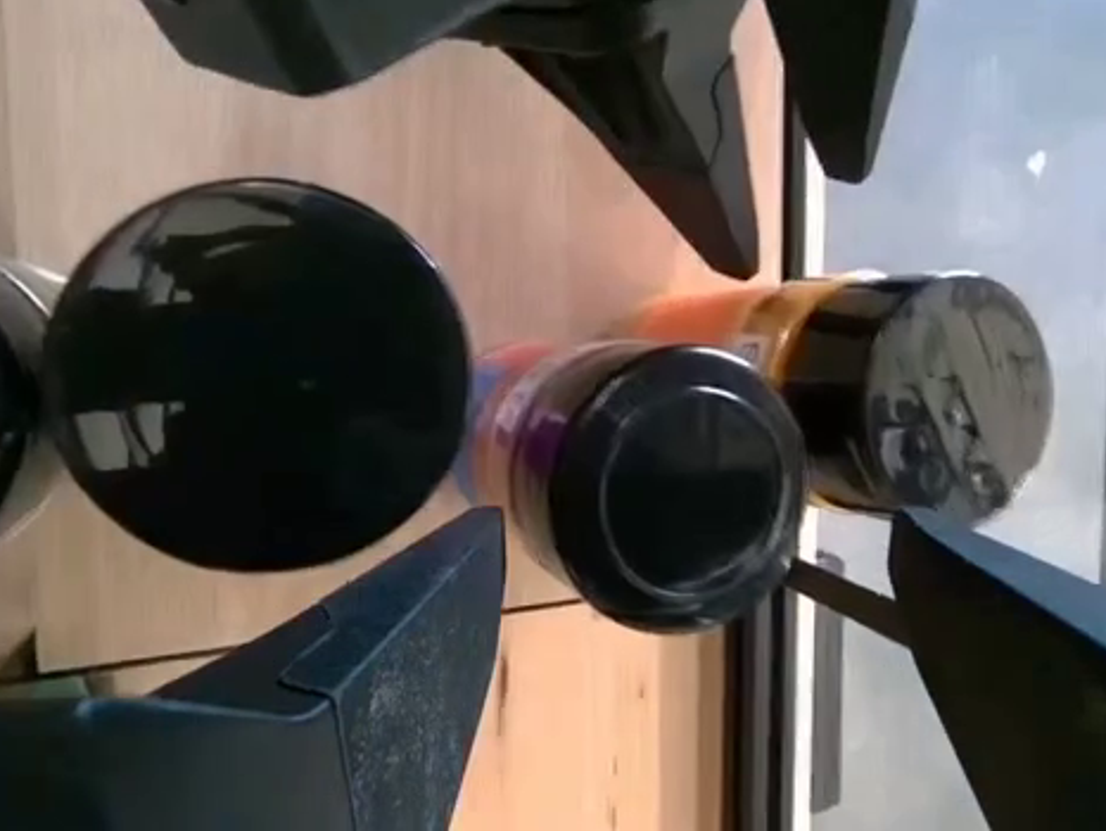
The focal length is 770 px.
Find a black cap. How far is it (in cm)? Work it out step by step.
Pixel: (259, 335)
Endpoints: (255, 181), (255, 568)
Apparent size = 568 − 181 = 387 px
True size ≈ 4.3 cm
Distance from the camera = focal length × true size ÷ apparent size = 770 × 4.3 ÷ 387 = 8.6 cm
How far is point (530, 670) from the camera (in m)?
0.26
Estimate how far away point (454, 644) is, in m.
0.08
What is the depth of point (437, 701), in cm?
7.9
